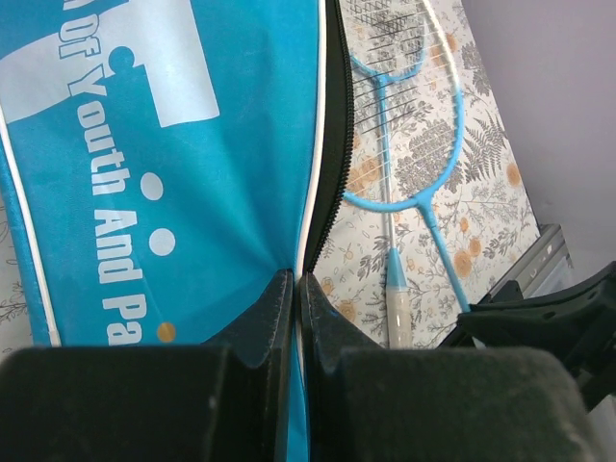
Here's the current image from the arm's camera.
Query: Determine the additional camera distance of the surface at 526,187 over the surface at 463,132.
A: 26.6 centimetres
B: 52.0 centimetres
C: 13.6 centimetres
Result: C
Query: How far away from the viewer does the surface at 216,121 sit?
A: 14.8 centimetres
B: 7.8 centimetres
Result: A
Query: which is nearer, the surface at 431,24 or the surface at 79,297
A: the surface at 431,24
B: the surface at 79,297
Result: B
